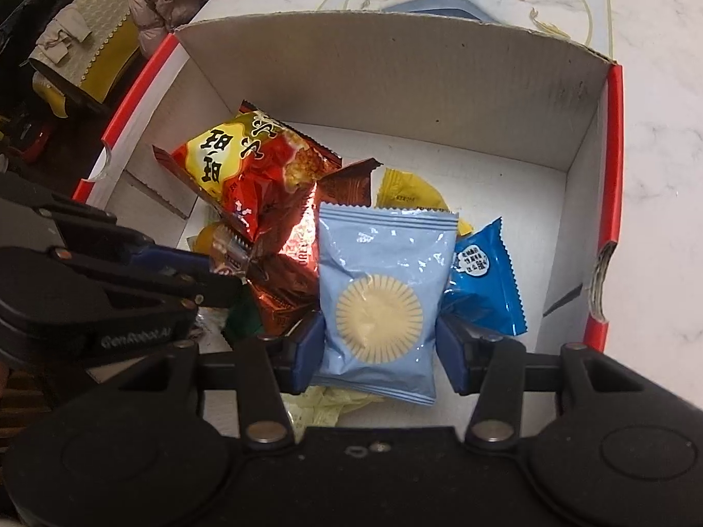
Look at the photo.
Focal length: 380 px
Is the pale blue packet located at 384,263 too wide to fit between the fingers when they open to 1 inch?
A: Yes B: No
A
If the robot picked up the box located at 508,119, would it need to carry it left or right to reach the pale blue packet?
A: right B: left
B
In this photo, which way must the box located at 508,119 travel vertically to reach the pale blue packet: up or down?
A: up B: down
B
